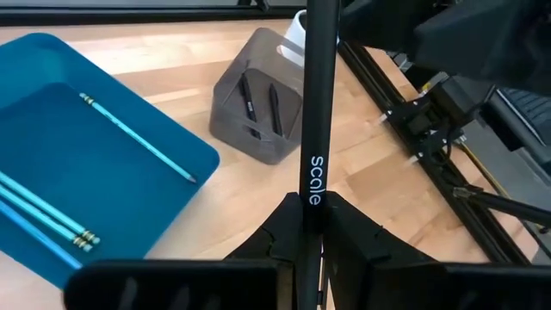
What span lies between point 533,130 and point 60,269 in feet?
3.267

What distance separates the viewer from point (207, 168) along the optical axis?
0.349 metres

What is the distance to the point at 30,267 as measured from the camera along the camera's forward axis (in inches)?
8.63

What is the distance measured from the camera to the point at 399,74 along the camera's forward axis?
722 mm

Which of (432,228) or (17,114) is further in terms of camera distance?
(432,228)

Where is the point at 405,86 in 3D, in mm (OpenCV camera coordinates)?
(326, -181, 707)

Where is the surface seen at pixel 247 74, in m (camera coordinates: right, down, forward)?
(-0.055, -0.150, 0.501)

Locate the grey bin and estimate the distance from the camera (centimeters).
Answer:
(261,108), 47.8 centimeters

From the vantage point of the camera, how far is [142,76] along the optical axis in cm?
41.7

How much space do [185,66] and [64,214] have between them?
27.9 centimetres

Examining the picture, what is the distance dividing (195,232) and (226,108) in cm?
16.0

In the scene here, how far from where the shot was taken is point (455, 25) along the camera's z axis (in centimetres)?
8.9

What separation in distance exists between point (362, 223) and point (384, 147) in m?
0.527

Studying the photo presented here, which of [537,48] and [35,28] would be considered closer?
[537,48]

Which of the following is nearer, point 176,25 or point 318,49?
point 318,49

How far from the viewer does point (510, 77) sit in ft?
0.363

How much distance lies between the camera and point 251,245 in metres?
0.064

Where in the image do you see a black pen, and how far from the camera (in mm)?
[317,104], 88 mm

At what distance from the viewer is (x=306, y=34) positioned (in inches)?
3.34
